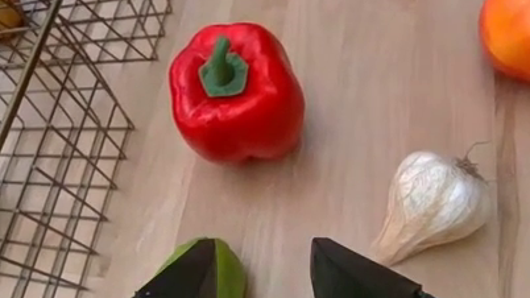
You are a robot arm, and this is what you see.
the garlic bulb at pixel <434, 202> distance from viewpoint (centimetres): 20
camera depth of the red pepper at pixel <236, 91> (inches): 9
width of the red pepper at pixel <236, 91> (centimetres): 7
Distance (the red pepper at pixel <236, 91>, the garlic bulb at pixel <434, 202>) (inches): 4
